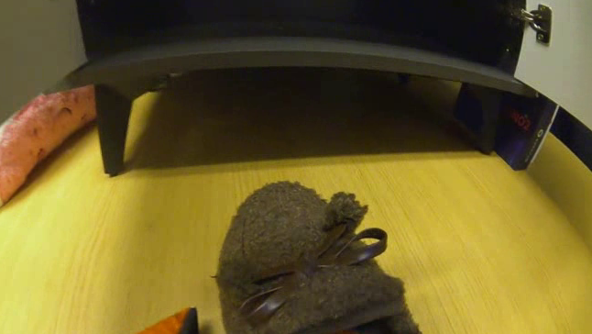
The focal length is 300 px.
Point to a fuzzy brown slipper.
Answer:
[301,293]

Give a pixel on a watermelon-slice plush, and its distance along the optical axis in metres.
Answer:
(23, 150), 0.216 metres

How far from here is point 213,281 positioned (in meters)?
0.175

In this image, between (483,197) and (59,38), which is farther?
(483,197)

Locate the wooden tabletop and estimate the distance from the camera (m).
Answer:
(45, 273), 0.151 m

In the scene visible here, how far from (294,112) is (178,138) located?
0.508 feet

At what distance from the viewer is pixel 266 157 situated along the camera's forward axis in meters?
0.295

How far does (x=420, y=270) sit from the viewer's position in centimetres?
19.6

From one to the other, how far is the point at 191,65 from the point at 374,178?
0.202 m

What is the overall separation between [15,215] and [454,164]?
0.500 meters

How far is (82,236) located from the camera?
18.9 centimetres

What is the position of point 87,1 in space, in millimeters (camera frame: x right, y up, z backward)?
(-169, 175, -169)

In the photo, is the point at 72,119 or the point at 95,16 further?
the point at 72,119

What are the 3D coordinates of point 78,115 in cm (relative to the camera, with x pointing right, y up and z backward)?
(-27.0, 8.4, -29.2)

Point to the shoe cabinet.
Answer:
(293, 48)

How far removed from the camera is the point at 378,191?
0.884 ft

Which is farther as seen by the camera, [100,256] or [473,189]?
[473,189]

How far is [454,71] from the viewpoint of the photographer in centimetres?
24.4

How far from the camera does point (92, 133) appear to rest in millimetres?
316

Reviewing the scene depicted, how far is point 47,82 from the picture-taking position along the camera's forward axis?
14.1 cm

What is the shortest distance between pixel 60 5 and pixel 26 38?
0.047 m
